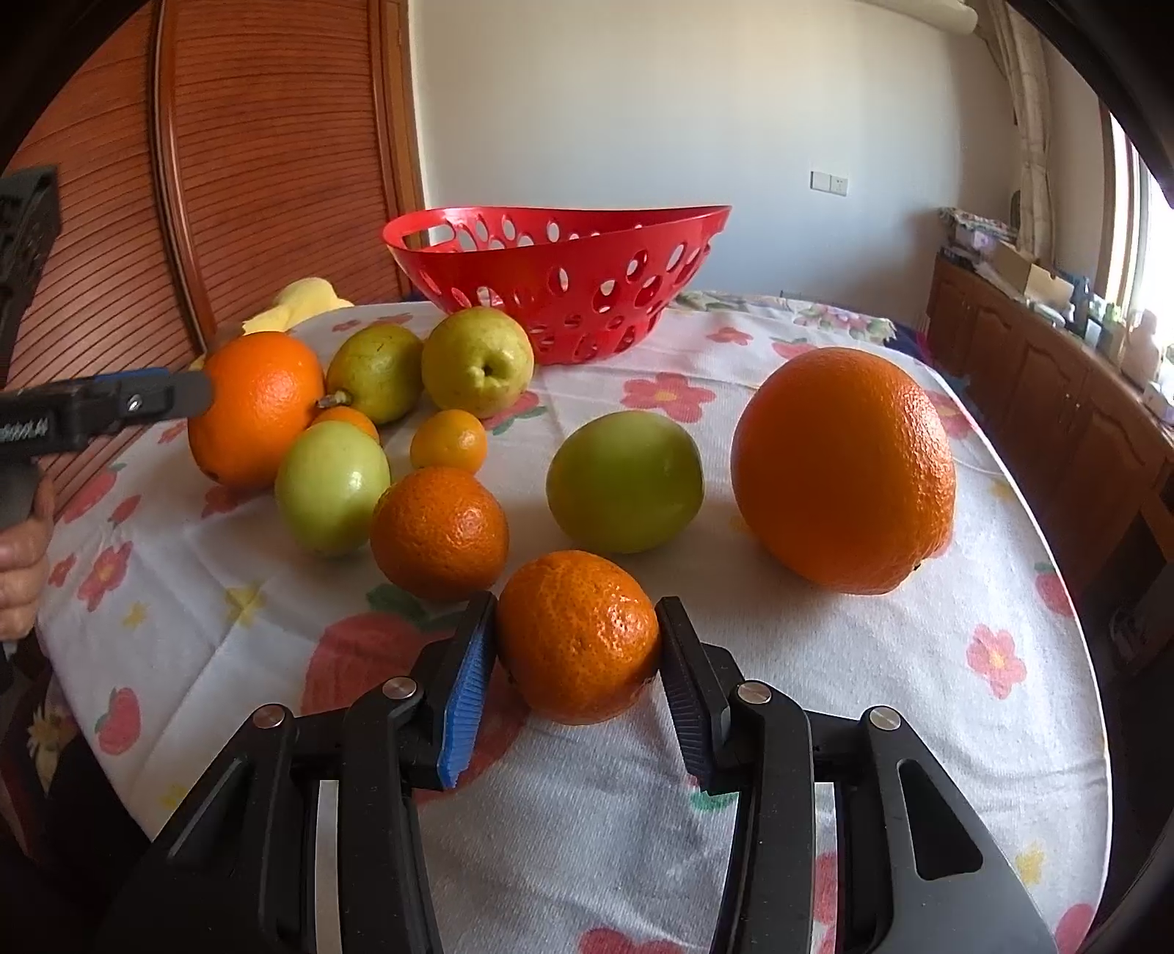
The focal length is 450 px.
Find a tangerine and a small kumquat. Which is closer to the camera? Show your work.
Tangerine: at (578, 637), depth ≈ 9.3 cm
Small kumquat: at (448, 441), depth ≈ 18.5 cm
Depths: 9.3 < 18.5
Closer to the camera: tangerine
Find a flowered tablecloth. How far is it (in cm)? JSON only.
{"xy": [844, 661], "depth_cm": 12.2}
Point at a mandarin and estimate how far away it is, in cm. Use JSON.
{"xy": [439, 533], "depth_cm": 12.6}
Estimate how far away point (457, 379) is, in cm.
20.5
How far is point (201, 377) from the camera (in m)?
0.126
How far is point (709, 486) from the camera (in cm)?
19.3
